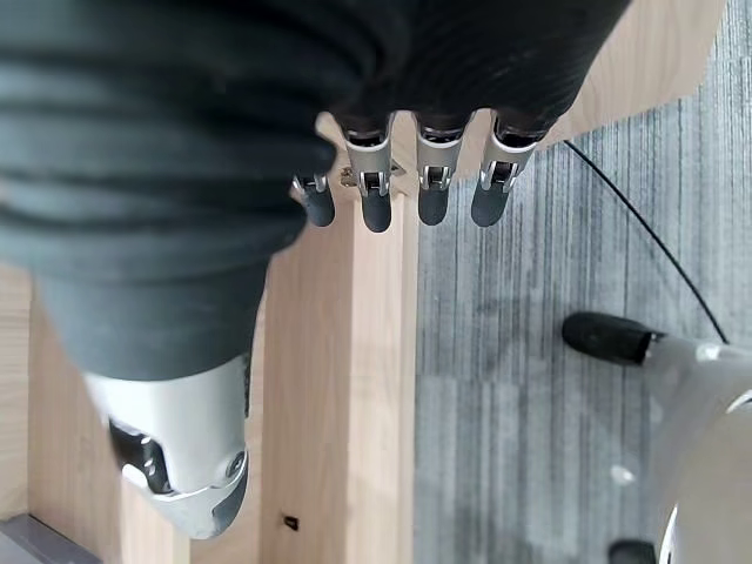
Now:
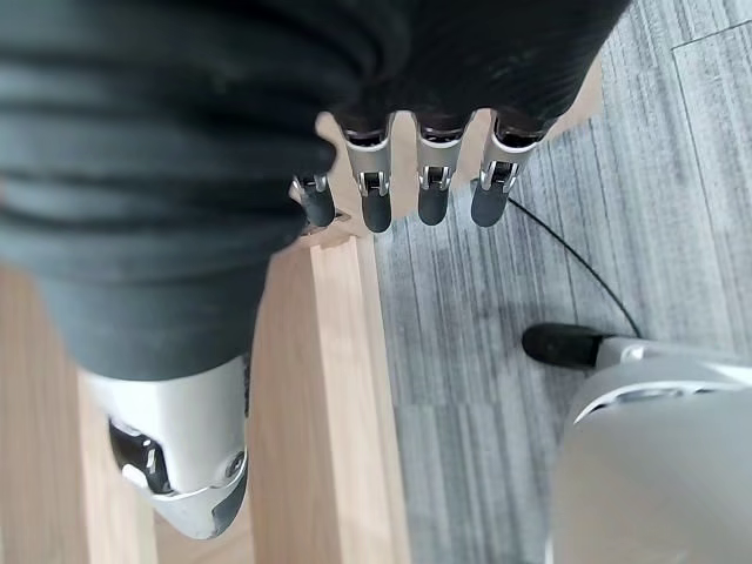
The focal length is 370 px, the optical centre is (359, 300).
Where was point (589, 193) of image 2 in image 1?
[665, 180]
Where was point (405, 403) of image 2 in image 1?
[429, 373]
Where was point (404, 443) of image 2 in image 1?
[421, 411]
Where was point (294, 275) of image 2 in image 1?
[332, 229]
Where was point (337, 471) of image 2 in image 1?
[352, 429]
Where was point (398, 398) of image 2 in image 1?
[421, 368]
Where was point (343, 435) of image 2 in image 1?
[362, 395]
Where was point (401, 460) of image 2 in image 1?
[415, 427]
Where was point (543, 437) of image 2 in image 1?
[567, 425]
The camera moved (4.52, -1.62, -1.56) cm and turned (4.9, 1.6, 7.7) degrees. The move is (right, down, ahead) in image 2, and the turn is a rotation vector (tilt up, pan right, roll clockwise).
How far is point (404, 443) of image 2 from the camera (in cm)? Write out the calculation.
Match in image 1: (421, 411)
Lens distortion: small
Without the rotation = (421, 411) rotated by (-4.9, -1.6, -7.7) degrees = (429, 437)
Shift in x = 429 - 404 = 25 px
Pixels from centre = 429 - 359 = 70 px
Depth = (focal length * move right - pixels from centre * move ahead) / shift = (370 * 4.52 - 70 * (-1.56)) / 25 = (1672.4 - (-109.2)) / 25 = 1781.6 / 25 = 71.3 cm
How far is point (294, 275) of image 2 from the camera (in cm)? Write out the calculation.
Match in image 1: (332, 229)
Lens distortion: small
Without the rotation = (332, 229) rotated by (-4.9, -1.6, -7.7) degrees = (315, 266)
Shift in x = 315 - 294 = 21 px
Pixels from centre = 315 - 359 = -44 px
Depth = (focal length * move right - pixels from centre * move ahead) / shift = (370 * 4.52 - (-44) * (-1.56)) / 21 = (1672.4 - 68.64) / 21 = 1603.76 / 21 = 76.4 cm
